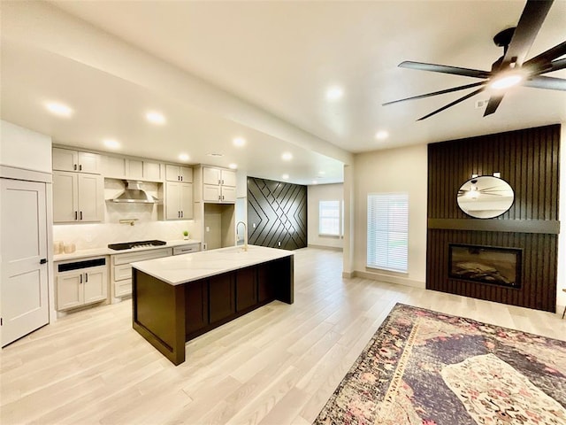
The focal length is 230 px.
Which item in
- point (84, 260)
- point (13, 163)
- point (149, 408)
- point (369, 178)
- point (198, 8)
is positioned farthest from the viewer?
point (369, 178)

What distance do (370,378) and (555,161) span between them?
435cm

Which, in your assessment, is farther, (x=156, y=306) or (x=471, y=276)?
(x=471, y=276)

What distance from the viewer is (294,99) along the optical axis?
274 cm

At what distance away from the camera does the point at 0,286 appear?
2.69 metres

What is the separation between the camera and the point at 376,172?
5281 millimetres

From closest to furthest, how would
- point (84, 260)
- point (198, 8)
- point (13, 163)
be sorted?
point (198, 8), point (13, 163), point (84, 260)

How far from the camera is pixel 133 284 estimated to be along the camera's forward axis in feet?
10.2

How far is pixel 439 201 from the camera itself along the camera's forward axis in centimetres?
456

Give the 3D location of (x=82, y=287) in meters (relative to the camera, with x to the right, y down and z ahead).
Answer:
(-3.15, 1.17, 3.65)

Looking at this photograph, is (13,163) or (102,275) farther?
(102,275)

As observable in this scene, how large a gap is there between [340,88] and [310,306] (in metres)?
3.20

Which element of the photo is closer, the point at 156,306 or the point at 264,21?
the point at 264,21

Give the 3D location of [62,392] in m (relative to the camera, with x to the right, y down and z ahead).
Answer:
(-1.94, 1.59, 2.05)

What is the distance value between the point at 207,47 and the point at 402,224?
4.71 m

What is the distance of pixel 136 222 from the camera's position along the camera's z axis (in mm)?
4836

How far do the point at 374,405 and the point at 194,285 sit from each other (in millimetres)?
2215

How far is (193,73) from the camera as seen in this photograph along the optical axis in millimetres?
2273

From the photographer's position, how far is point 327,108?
2.97m

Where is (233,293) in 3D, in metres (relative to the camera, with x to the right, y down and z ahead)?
(-0.73, 1.19, 3.41)

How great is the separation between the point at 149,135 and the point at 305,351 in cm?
350

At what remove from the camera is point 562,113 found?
3.22 meters

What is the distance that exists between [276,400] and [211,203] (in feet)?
15.1
